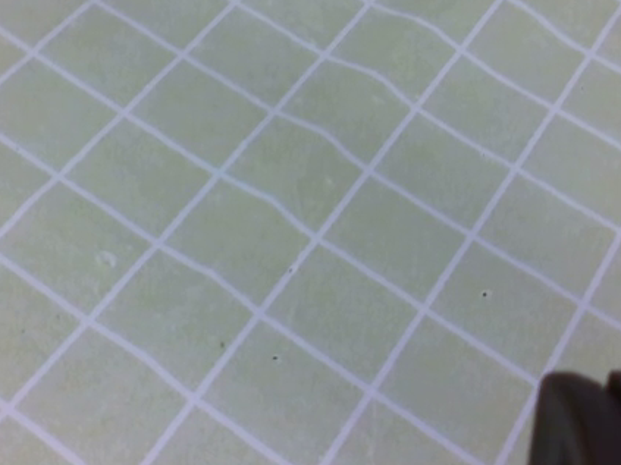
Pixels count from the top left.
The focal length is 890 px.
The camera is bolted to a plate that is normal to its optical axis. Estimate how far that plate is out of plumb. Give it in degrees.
Roughly 59°.
